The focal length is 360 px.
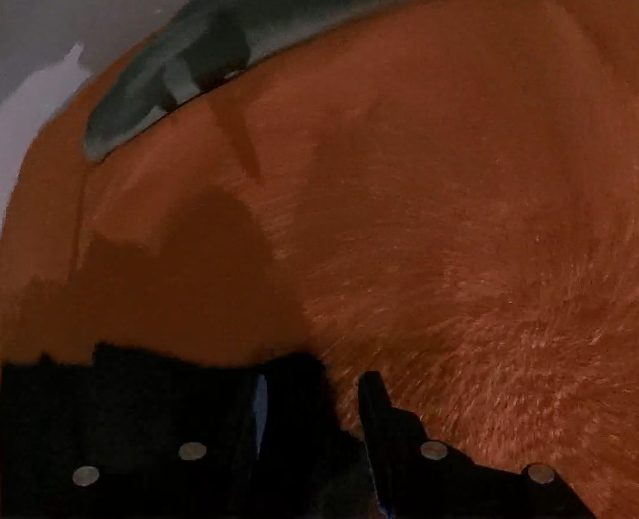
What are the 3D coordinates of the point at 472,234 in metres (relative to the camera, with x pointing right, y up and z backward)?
(0.060, 0.010, -0.133)

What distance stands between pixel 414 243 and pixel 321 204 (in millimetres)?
52

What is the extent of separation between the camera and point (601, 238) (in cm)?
10.6

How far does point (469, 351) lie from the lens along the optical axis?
0.12 meters

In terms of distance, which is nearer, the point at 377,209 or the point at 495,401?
the point at 495,401

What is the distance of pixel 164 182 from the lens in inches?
10.16

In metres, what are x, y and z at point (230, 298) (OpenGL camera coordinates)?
(-0.045, -0.020, -0.180)

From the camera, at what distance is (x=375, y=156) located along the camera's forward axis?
0.552 feet

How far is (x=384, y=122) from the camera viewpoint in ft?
0.57

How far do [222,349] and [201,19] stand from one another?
33.2 cm

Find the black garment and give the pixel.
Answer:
(148, 408)

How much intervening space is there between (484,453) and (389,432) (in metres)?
0.04

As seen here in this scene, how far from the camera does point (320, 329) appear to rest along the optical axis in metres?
0.15

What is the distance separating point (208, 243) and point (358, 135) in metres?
0.10

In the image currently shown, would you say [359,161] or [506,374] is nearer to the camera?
[506,374]

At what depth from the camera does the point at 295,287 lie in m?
0.16

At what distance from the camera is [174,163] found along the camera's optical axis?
262mm
